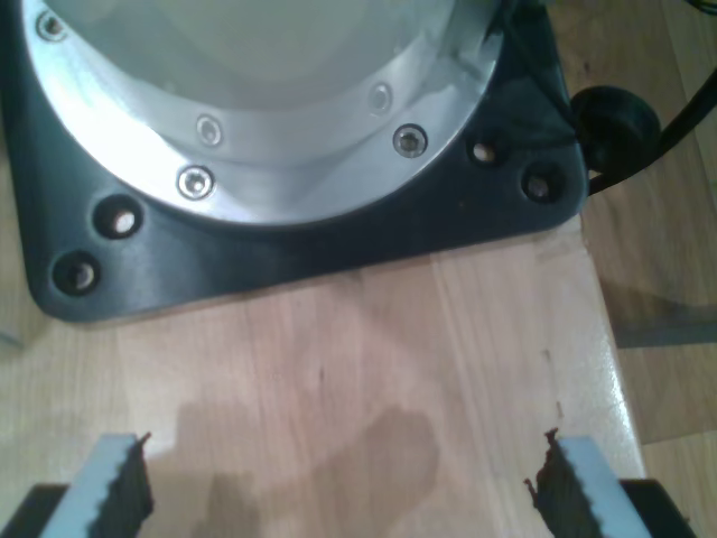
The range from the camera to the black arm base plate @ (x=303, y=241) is 178 mm.
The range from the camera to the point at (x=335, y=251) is 178 mm.
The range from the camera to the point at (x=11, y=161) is 179 mm.
